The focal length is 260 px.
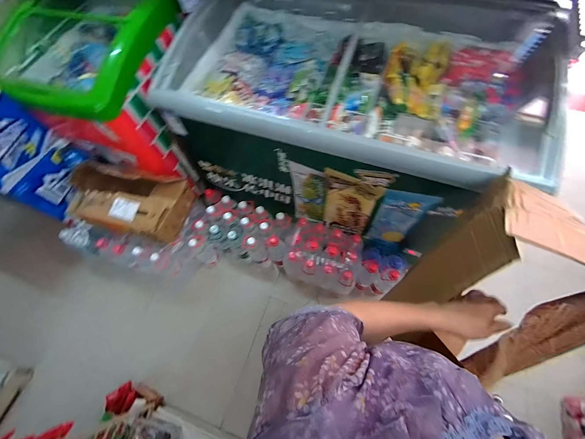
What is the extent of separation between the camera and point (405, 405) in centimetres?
17.7

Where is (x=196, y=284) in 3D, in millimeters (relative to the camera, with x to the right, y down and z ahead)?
(-556, 377, 1536)

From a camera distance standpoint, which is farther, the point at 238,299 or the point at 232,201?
the point at 238,299

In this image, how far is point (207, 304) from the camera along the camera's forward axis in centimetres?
159.0

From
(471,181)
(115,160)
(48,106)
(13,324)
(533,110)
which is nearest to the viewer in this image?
(471,181)

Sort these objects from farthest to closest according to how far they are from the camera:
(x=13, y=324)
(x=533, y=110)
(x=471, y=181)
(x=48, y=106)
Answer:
1. (x=13, y=324)
2. (x=48, y=106)
3. (x=533, y=110)
4. (x=471, y=181)

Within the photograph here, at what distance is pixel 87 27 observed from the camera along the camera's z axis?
115.2cm

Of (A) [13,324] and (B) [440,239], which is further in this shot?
(A) [13,324]

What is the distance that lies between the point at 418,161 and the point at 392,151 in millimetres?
76

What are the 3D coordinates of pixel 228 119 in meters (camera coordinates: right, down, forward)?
(-0.210, -0.325, 0.862)

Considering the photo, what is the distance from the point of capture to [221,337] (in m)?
1.61

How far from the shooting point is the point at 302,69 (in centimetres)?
105.5

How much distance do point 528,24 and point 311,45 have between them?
0.77 m

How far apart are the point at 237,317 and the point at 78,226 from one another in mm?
969

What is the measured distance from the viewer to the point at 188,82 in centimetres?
96.4

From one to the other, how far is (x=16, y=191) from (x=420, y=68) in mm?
1676

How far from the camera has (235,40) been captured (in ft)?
3.56

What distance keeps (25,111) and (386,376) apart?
1.51m

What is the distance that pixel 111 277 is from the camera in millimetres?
1506

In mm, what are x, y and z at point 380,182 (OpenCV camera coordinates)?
(275, -115, 826)

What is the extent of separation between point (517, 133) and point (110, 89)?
1391 millimetres

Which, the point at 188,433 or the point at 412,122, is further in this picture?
the point at 188,433

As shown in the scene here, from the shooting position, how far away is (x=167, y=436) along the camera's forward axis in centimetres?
97.7
